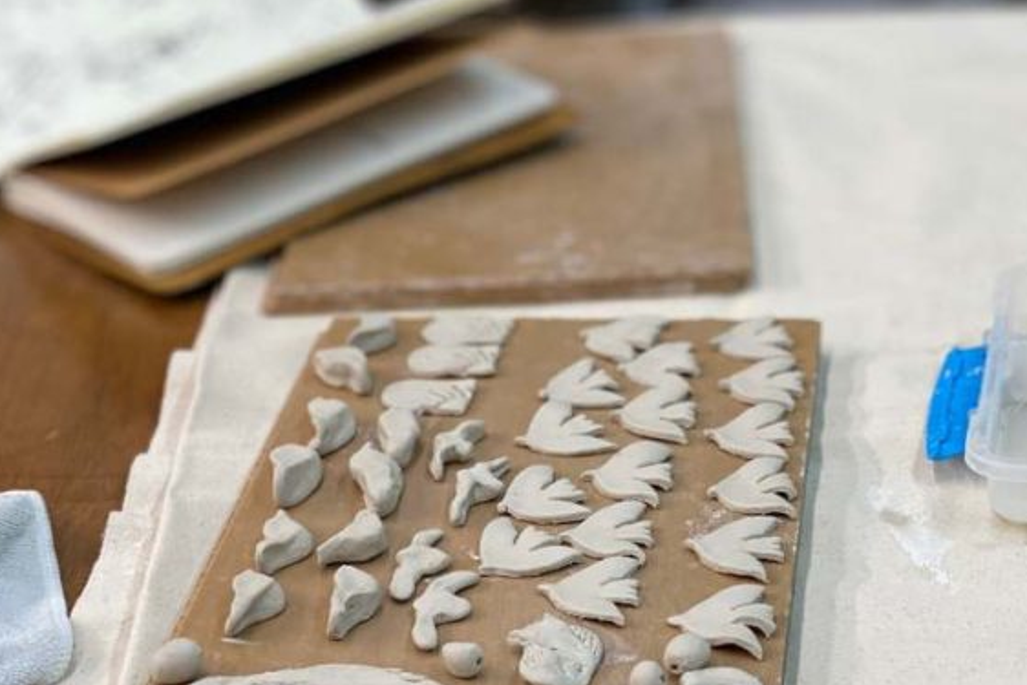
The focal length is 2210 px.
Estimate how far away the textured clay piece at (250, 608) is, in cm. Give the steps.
Opposite edges: (245, 570), (245, 634)
Actual size ≈ 2.3 cm
Size in the image = 634 - 570 = 64 px
Depth = focal length · actual size / size in the image = 2210 · 2.3 / 64 = 79.4 cm
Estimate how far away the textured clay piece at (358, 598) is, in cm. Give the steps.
Opposite edges: (343, 565), (343, 639)
Actual size ≈ 2.6 cm
Size in the image = 639 - 565 = 74 px
Depth = focal length · actual size / size in the image = 2210 · 2.6 / 74 = 77.6 cm
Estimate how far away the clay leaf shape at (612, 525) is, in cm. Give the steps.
Opposite edges: (563, 536), (650, 529)
Actual size ≈ 3.3 cm
Size in the image = √((650 - 563)² + (536 - 529)²) = 87 px
Depth = focal length · actual size / size in the image = 2210 · 3.3 / 87 = 83.8 cm
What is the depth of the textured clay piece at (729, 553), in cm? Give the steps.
Opposite edges: (686, 544), (783, 544)
Actual size ≈ 3.6 cm
Size in the image = 783 - 686 = 97 px
Depth = focal length · actual size / size in the image = 2210 · 3.6 / 97 = 82.0 cm
